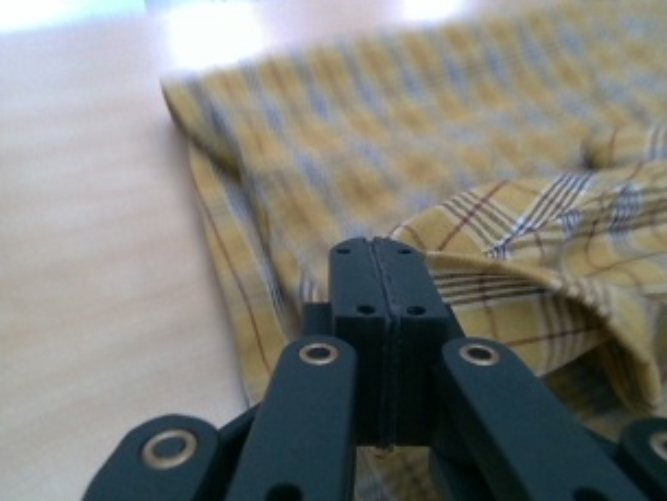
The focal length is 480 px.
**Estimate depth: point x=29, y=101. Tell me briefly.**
About 28.1 centimeters.

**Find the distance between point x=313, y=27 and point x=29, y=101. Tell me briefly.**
Around 20.6 centimeters.

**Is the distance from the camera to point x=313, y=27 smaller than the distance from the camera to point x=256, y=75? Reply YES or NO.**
NO

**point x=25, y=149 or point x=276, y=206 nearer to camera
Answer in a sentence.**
Point x=276, y=206 is closest.

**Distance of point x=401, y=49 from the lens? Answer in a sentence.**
Point x=401, y=49 sits about 30.3 centimeters away.

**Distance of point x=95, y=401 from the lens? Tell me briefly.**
Depth: 16.4 centimeters.

